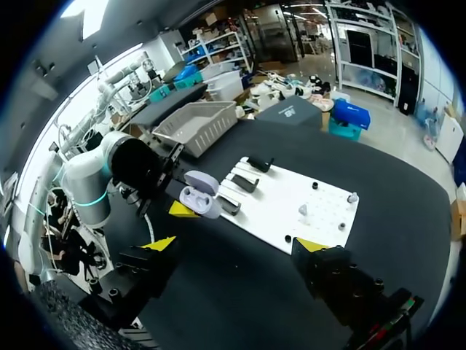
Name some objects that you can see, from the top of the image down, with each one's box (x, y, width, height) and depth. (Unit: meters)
- white plastic bin: [204, 71, 40, 30], 1.526 m
- blue plastic bin: [149, 85, 22, 18], 1.703 m
- gray plastic basket: [153, 101, 84, 57], 0.646 m
- blue plastic bin: [328, 117, 34, 24], 0.914 m
- black plastic clip: [247, 156, 28, 17], 0.342 m
- white pegboard: [218, 158, 141, 96], 0.287 m
- black plastic clip: [232, 174, 27, 19], 0.320 m
- black plastic clip: [217, 195, 24, 21], 0.293 m

